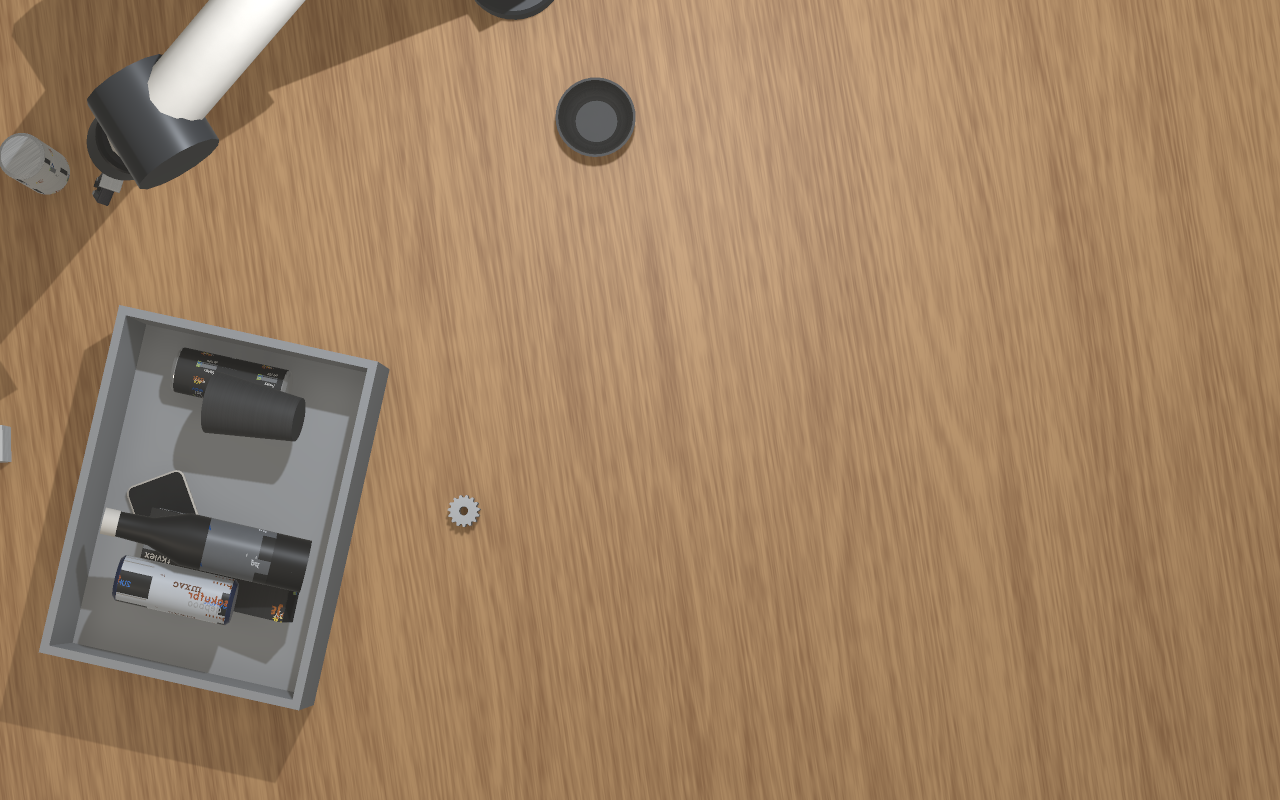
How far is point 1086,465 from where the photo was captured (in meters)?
3.188

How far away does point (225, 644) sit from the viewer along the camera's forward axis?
319.2cm

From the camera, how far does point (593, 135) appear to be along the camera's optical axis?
321.9 centimetres

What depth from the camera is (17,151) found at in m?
3.099

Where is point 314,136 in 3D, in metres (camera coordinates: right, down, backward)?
(-0.383, -0.310, -3.229)

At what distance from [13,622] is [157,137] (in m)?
0.812

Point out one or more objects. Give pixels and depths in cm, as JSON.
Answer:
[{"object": "bottle", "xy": [217, 546], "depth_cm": 305.5}]

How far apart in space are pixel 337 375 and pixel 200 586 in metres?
0.305

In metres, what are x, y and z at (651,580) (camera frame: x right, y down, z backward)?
(0.013, 0.210, -3.190)

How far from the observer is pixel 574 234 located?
321.6 cm

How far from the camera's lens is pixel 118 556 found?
3.200 meters

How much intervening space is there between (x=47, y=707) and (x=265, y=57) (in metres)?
0.801

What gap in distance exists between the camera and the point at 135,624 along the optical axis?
3195 mm

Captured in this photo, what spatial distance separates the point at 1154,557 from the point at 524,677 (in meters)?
0.743

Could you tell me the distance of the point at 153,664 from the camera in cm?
313.7
